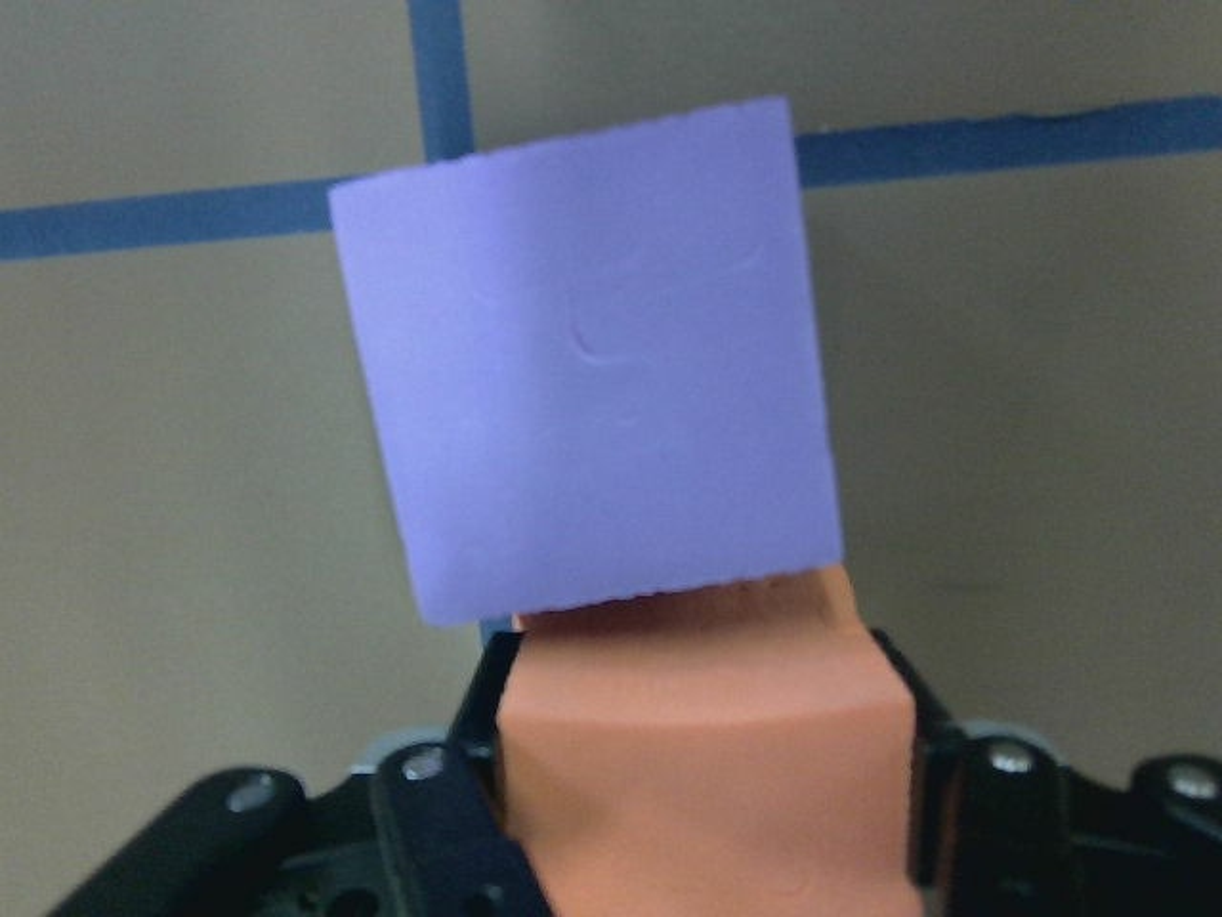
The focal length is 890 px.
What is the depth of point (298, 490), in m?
0.186
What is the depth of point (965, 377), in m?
0.174
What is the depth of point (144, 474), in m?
0.187
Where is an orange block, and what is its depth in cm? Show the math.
Position in the image: (707, 744)
Endpoints: (504, 753), (912, 740)
Size in the image = sqrt((912 - 504)^2 + (753 - 740)^2) = 408 px
Real size ≈ 5.0 cm
Distance = focal length * real size / size in the image = 890 * 5.0 / 408 = 10.9 cm
